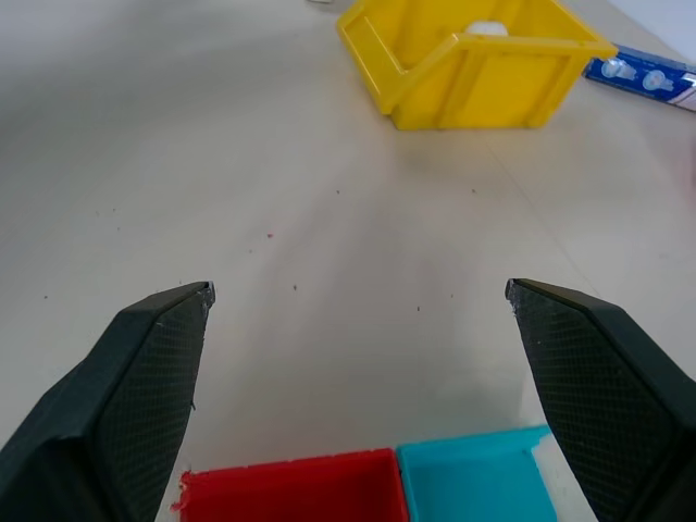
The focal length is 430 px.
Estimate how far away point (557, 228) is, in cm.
31.9
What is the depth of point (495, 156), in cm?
36.1
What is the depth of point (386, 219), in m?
0.288
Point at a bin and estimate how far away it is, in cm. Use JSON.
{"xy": [433, 75], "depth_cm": 30.7}
